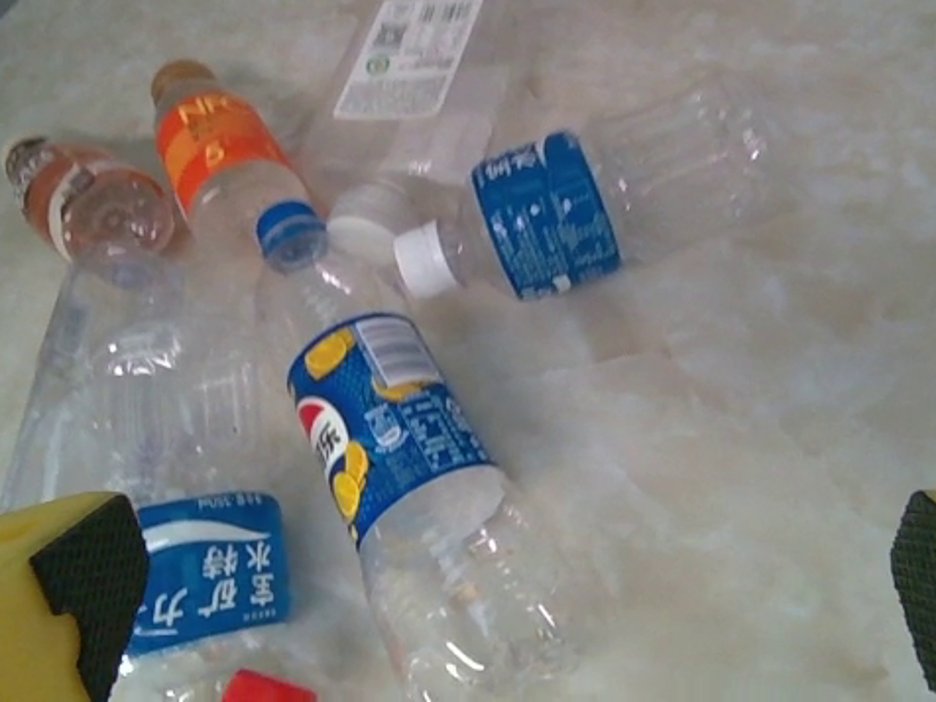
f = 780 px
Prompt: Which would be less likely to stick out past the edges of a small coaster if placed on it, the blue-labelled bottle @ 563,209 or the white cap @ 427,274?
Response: The white cap

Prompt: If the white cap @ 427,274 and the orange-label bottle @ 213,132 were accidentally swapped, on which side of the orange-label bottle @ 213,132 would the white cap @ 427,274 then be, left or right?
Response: Left

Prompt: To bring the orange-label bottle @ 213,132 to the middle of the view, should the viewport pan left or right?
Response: Left

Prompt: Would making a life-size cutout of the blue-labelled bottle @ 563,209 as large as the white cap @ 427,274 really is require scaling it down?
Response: Yes

